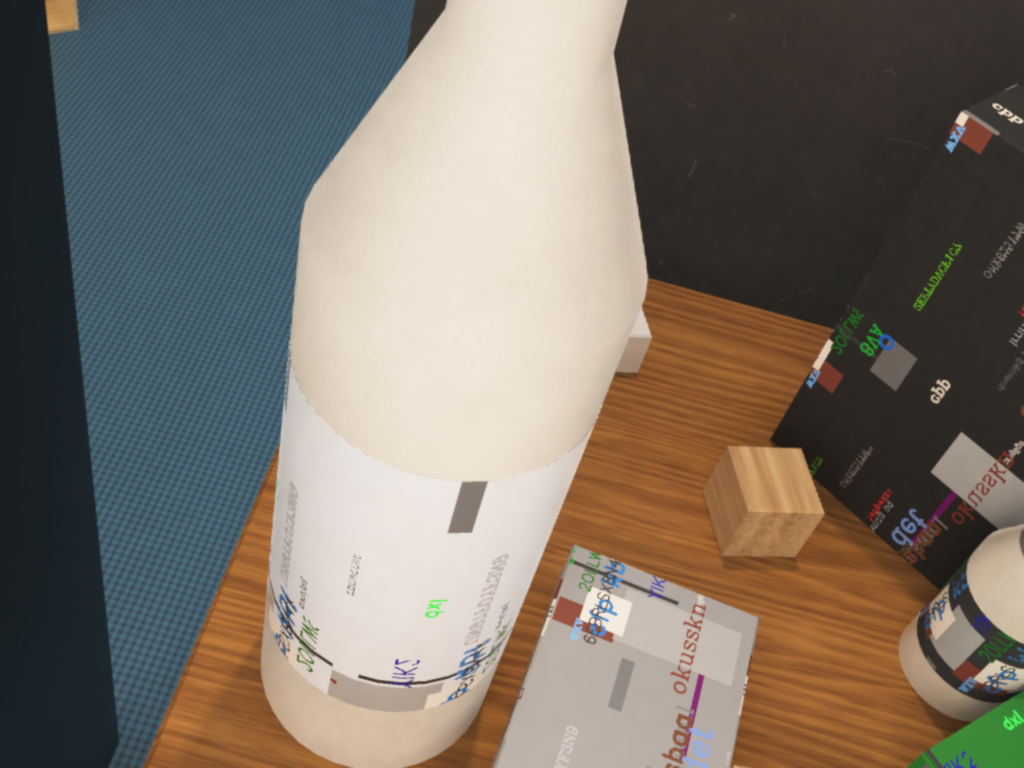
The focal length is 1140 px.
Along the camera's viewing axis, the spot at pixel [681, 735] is 36.1 cm out.
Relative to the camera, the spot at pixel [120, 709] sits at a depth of 106.9 cm.
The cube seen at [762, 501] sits 42.3 cm from the camera.
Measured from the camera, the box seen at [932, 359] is 41.2 cm away.
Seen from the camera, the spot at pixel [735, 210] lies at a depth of 60.3 cm.
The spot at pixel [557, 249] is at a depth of 21.6 cm.
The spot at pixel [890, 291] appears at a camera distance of 41.3 cm.
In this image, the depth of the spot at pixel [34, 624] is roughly 72.2 cm.
